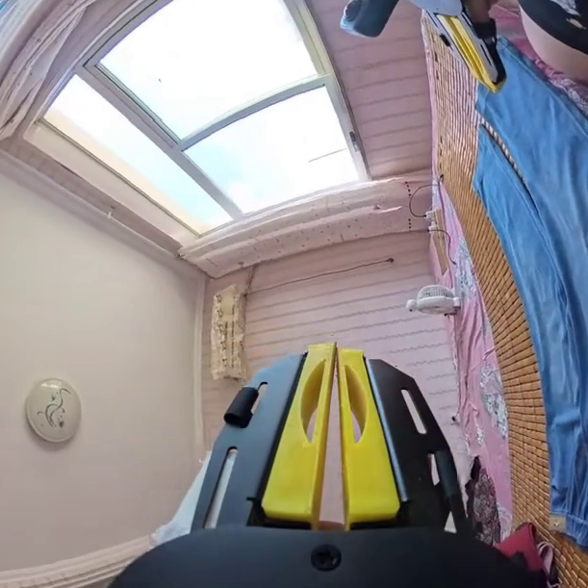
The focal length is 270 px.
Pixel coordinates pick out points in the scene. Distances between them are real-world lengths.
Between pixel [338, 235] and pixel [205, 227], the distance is 67.0 inches.
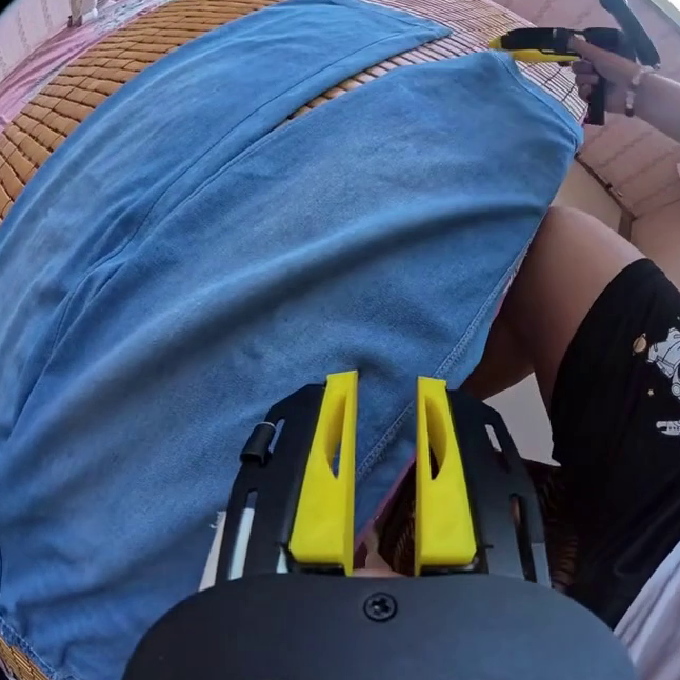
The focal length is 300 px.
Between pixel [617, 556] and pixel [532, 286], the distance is 12.7 inches.
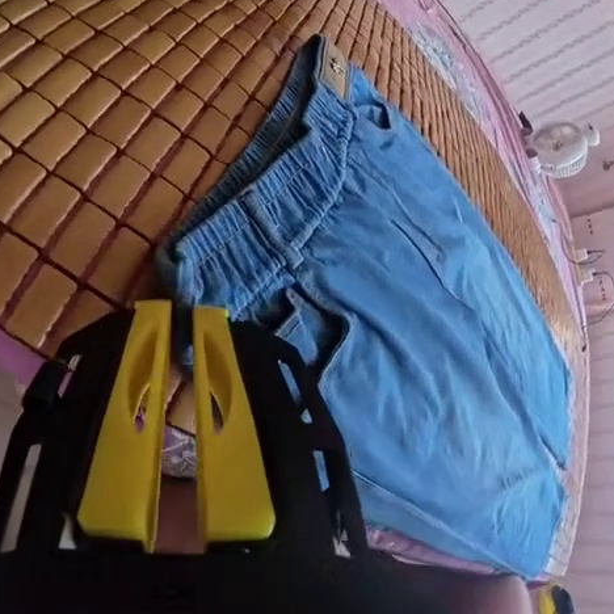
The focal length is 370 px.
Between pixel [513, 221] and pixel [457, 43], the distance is 37.3 inches.
